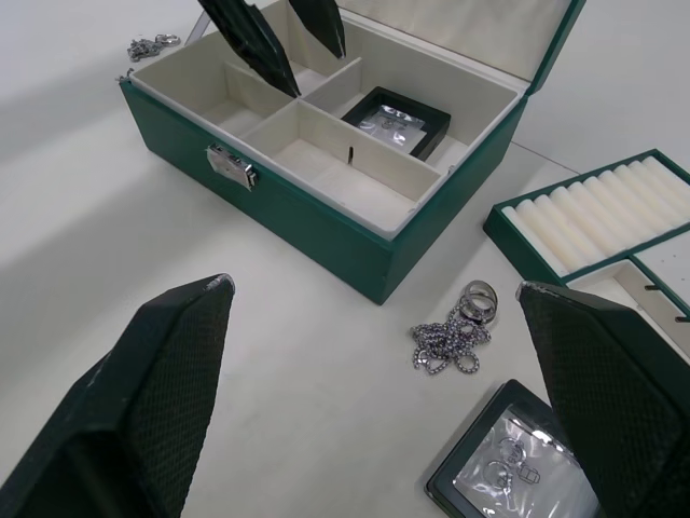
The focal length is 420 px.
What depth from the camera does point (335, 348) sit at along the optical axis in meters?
0.236

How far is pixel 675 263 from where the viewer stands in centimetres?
24.8

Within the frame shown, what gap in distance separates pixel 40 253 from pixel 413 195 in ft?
0.807

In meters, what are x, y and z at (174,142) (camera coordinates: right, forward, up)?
(-0.117, 0.288, 0.079)

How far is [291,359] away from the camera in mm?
231

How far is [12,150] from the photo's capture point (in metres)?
0.320

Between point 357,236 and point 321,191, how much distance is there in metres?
0.031

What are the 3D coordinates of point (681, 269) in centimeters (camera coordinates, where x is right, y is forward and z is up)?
(20.0, 24.5, -0.7)

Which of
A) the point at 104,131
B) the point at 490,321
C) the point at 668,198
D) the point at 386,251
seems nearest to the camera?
the point at 386,251

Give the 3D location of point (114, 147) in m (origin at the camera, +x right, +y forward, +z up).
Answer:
(-0.179, 0.325, 0.086)

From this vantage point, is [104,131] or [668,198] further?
[104,131]

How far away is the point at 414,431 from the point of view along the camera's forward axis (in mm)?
211

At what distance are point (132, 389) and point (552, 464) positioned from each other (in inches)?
8.22

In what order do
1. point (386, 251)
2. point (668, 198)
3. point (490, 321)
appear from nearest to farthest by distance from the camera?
point (386, 251), point (490, 321), point (668, 198)

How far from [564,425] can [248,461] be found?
16.1 cm

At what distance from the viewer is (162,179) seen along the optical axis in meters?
0.306

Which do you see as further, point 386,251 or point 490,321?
point 490,321

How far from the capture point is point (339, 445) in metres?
0.207

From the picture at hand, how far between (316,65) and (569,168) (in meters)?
0.229

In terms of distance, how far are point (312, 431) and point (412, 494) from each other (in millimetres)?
56

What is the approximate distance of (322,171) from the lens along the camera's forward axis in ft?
1.016

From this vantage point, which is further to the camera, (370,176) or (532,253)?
(370,176)

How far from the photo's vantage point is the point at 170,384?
6.7cm
